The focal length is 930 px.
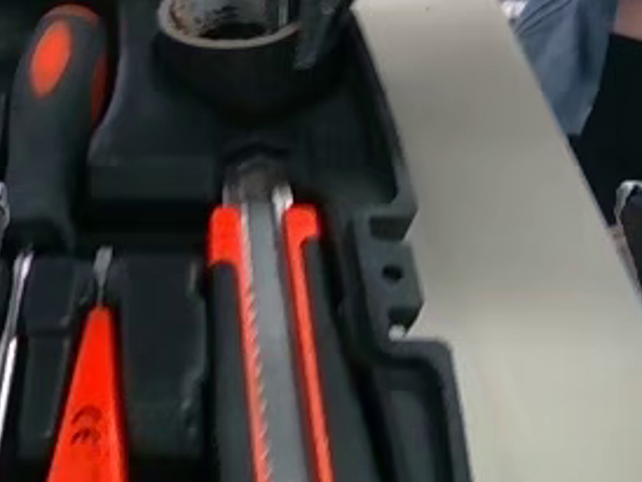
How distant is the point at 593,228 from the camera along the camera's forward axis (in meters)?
0.275

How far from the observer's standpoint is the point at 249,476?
0.193 meters

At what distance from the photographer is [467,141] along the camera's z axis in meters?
0.291

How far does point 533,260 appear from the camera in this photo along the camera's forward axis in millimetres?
265

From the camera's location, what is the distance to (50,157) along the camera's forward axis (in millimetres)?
231

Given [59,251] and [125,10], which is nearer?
[59,251]

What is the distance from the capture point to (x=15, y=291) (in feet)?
0.691

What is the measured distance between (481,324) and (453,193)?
45mm

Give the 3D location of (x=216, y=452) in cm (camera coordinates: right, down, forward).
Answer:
(-2.2, 4.5, 19.8)

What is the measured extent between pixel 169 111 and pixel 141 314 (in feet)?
0.220

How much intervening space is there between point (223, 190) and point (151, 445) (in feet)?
0.247

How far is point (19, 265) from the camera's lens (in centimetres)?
21.5

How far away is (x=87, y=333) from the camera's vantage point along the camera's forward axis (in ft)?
0.682

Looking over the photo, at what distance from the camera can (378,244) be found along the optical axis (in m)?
0.226

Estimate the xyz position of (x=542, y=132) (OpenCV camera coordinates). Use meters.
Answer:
(0.070, -0.035, 0.299)

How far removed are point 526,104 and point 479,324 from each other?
0.299 feet

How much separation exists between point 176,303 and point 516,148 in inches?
5.10

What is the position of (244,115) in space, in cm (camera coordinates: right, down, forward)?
(-2.2, -3.6, 26.0)

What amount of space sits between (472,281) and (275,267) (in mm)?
60
